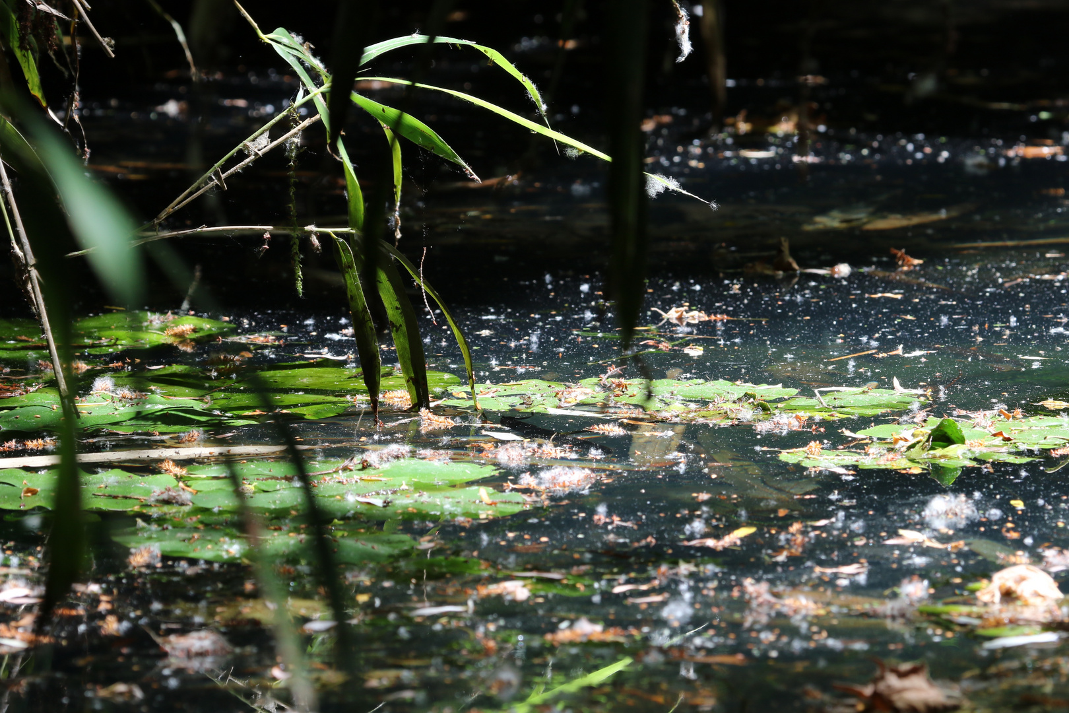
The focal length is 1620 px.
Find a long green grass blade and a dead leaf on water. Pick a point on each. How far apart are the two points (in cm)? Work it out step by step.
Long green grass blade: at (539, 129), depth: about 139.4 cm
Dead leaf on water: at (722, 540), depth: about 143.9 cm
Gap across the image: about 39.4 cm
Depth gap = 143.9 - 139.4 = 4.5 cm
Total distance = sqrt(gap across the image^2 + depth gap^2) = sqrt(39.4^2 + 4.5^2) = 39.7 cm
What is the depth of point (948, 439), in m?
1.647
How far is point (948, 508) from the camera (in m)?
1.496
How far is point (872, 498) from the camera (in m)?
1.525
